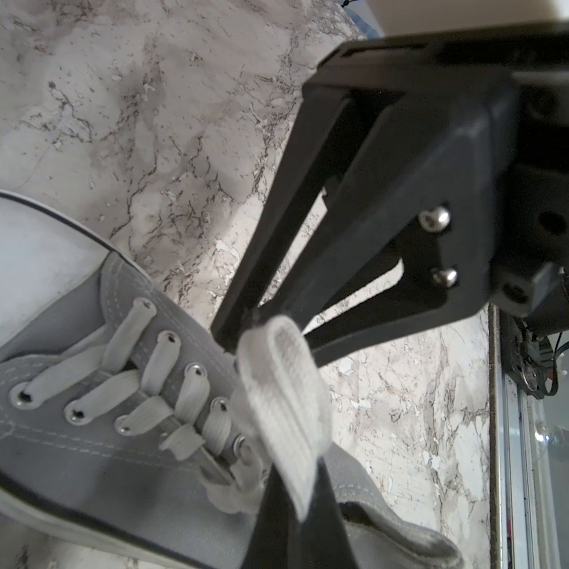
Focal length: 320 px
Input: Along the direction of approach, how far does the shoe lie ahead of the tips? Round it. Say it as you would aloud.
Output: Two centimetres.
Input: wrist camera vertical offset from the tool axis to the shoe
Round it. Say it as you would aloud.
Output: Two centimetres up.
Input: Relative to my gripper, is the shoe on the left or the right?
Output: Left.
